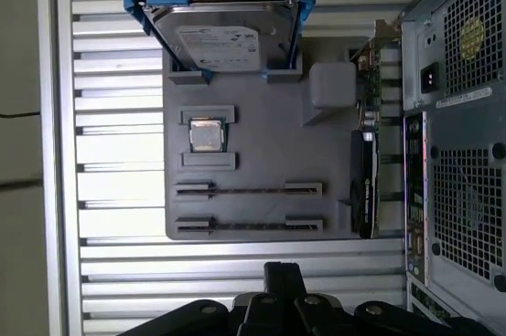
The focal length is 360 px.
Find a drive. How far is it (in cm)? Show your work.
Pixel: (220, 36)
Edges: (143, 25), (302, 23)
Apparent span = √((302 - 143)² + (25 - 23)²) = 159 px
Real span ≈ 10.9 cm
Depth = focal length · real span / apparent span = 360 · 10.9 / 159 = 24.7 cm
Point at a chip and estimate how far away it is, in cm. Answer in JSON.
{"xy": [206, 133], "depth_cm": 36.1}
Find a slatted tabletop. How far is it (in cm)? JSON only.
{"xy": [111, 259], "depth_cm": 38.1}
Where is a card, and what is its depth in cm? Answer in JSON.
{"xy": [363, 187], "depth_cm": 29.7}
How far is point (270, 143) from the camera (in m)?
0.368
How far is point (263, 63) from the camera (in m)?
0.333
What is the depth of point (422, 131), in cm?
32.0
